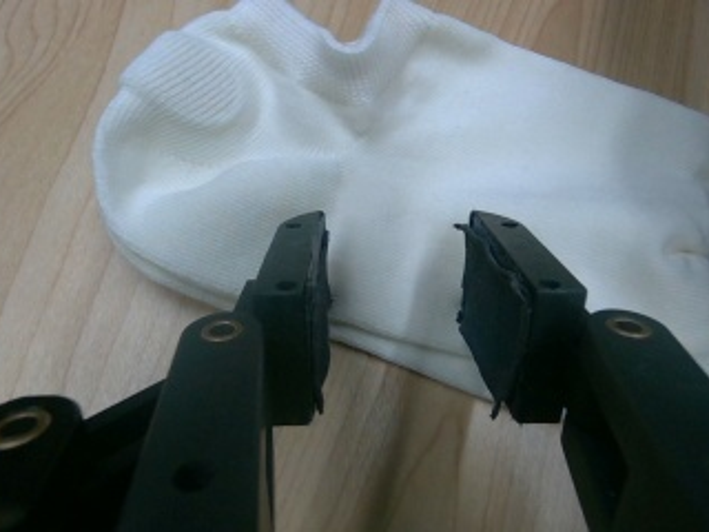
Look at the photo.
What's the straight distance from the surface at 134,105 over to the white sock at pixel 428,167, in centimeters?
6.8 cm.
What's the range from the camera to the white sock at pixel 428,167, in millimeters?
115 mm.
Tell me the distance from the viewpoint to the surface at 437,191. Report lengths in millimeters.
112 mm.
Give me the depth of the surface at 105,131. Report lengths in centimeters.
10.8 cm.
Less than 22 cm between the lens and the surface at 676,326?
Yep.
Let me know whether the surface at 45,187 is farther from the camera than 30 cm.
Nope.
